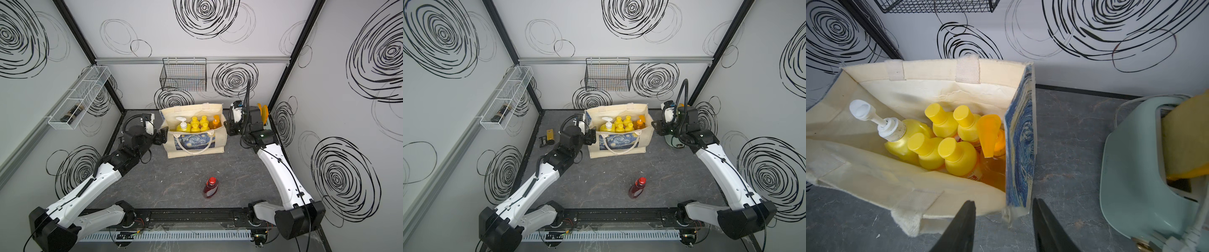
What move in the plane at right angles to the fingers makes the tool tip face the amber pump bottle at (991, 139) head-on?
0.015 metres to the left / 0.001 metres up.
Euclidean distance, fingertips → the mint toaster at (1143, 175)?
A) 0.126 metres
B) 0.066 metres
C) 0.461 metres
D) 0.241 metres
D)
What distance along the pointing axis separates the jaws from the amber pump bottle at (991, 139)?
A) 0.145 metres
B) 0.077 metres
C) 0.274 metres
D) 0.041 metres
B)
